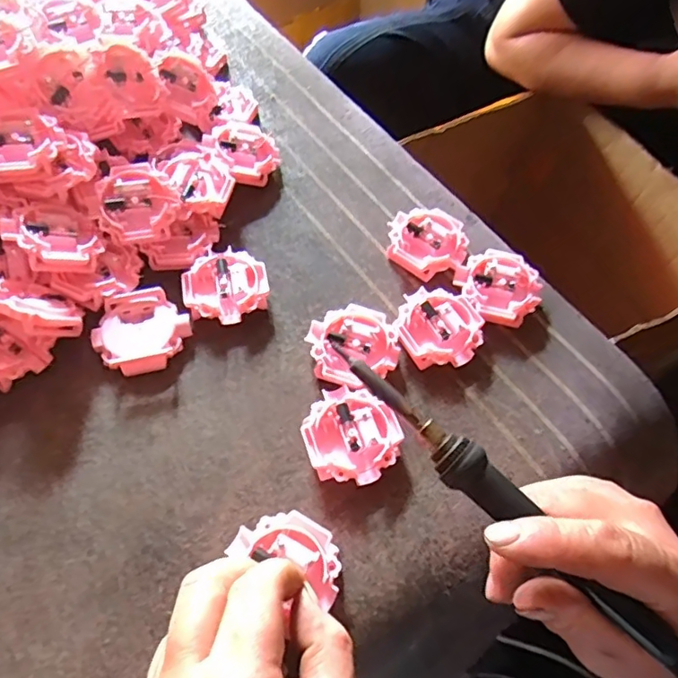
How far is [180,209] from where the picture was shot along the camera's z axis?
352 mm

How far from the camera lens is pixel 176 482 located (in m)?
0.291

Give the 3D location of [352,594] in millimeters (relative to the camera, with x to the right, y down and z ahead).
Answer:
(6, 127, 269)

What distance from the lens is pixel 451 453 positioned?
0.234 metres

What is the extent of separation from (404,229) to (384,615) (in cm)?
23.6

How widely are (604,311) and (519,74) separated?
1.337 ft

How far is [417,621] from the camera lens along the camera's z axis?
0.270 metres

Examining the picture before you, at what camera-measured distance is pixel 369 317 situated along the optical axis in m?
0.333

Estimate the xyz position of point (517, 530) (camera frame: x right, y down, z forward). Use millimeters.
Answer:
(69, 74, 210)

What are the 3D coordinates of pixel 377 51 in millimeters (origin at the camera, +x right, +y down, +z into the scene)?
(51, -385, 724)

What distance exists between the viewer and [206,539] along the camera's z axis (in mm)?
278

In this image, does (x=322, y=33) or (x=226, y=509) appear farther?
(x=322, y=33)

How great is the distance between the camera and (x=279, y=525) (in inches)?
10.78

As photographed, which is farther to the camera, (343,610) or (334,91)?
(334,91)

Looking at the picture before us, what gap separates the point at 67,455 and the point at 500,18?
76.5 centimetres

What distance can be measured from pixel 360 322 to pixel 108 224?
0.556 ft

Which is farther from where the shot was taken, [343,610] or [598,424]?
[598,424]

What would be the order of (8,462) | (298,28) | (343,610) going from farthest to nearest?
(298,28), (8,462), (343,610)

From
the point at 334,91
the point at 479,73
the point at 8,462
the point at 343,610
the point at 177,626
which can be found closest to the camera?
the point at 177,626

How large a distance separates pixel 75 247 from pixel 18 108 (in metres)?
0.100

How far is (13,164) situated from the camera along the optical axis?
32.3 centimetres

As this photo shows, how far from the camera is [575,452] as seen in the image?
0.313m

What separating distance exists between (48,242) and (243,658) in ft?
0.835
